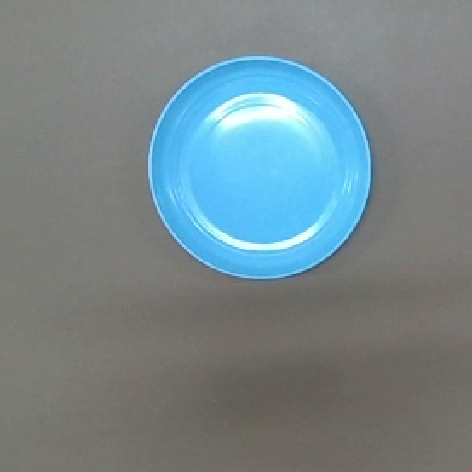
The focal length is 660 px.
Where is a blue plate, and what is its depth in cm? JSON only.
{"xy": [258, 143], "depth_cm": 60.2}
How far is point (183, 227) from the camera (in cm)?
60.4
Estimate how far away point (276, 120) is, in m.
0.598
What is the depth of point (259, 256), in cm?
61.5
